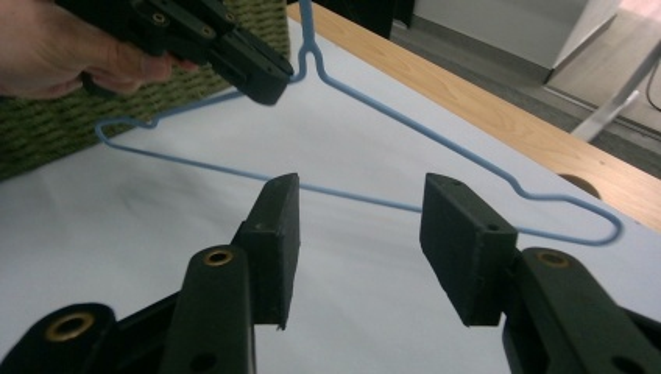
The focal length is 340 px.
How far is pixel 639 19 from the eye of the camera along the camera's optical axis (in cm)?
186.1

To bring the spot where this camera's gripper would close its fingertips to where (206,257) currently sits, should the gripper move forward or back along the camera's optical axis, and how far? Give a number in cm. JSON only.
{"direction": "back", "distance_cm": 4.4}

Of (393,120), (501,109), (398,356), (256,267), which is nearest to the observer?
(256,267)

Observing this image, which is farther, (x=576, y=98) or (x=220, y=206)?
(x=576, y=98)

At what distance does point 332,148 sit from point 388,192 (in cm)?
7.8

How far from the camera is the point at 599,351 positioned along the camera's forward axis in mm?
48

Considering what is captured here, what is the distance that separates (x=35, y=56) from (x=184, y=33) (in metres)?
0.083

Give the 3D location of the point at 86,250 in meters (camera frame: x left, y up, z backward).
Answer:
(0.202, -0.053, -0.279)

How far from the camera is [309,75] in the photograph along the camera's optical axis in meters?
0.440

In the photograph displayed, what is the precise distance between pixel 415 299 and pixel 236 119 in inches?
10.58

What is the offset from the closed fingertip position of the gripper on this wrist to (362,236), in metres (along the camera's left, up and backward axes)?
(-0.019, -0.036, -0.177)

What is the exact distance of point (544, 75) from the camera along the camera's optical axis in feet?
4.849

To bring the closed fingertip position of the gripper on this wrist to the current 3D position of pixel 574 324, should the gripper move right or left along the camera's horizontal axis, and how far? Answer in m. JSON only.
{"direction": "right", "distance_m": 0.029}

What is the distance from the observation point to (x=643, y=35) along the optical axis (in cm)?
176.1

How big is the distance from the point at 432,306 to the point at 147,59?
243mm

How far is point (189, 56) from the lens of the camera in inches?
6.98

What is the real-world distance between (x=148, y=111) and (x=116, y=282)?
197 millimetres

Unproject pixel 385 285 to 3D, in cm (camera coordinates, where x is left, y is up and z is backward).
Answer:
(-4.3, -7.7, -26.2)

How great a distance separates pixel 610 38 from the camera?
5.732 ft

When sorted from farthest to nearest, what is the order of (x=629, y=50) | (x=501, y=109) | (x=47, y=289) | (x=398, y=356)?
(x=629, y=50)
(x=501, y=109)
(x=47, y=289)
(x=398, y=356)

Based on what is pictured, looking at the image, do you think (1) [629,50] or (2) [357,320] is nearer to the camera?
(2) [357,320]

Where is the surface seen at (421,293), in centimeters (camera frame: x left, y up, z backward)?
(-7.0, -8.2, -25.7)

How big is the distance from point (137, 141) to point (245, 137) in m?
0.115

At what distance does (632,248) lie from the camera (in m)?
0.282

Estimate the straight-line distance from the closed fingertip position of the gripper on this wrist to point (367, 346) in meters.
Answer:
0.161

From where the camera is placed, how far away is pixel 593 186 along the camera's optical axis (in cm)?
34.6
